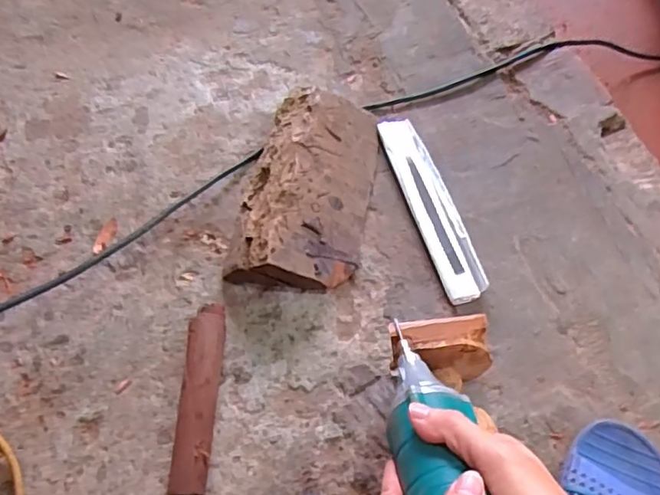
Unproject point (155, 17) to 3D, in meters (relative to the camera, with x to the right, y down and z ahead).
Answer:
(-0.219, -0.289, 0.731)

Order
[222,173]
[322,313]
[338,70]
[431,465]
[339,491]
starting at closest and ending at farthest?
[431,465] → [339,491] → [322,313] → [222,173] → [338,70]

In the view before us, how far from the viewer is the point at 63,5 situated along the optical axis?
74.1 centimetres

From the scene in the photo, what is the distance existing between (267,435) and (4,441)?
0.673ft

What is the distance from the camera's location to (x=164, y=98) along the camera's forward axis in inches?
26.06

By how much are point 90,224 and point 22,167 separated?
0.110 m

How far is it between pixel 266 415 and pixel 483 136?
35.9cm

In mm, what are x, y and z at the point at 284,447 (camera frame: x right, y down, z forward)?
(-37, 162, 473)

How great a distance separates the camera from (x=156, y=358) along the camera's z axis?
1.655 feet

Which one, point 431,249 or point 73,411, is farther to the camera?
point 431,249

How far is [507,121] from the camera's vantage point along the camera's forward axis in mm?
619

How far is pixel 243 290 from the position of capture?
54.0cm

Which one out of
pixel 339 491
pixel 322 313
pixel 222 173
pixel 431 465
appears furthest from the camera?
pixel 222 173

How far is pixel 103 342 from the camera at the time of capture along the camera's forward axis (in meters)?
0.510

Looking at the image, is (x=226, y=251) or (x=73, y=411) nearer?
(x=73, y=411)

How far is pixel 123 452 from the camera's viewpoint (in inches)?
18.29

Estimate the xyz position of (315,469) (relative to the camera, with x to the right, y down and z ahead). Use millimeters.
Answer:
(-12, 178, 467)

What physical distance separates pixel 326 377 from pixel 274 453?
75 mm

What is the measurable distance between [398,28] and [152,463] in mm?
540

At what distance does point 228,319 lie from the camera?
52.5 cm

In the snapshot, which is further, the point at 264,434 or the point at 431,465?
the point at 264,434

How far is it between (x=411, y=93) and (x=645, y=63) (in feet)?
1.153

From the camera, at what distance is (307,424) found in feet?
1.583
